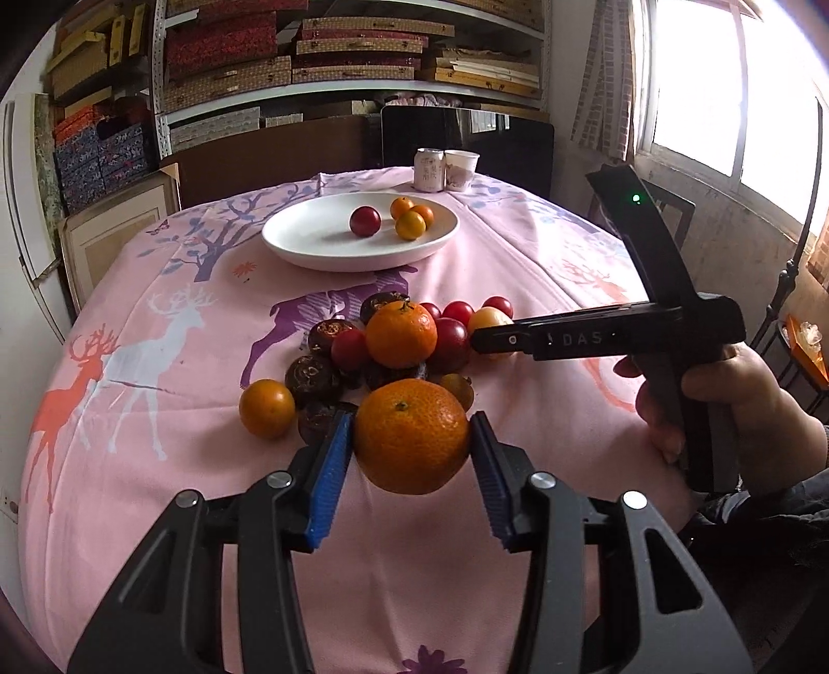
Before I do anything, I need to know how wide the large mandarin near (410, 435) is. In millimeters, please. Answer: It's about 42 mm across.
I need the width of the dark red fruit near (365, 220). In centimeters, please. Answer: Around 4.2 cm across.
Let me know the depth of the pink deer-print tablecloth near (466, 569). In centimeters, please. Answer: Depth: 12.8 cm.
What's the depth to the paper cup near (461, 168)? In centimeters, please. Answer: Depth: 58.8 cm.
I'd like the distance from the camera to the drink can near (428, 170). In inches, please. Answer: Estimated at 23.0 in.
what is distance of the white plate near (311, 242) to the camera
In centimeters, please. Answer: Maybe 39.2 cm.
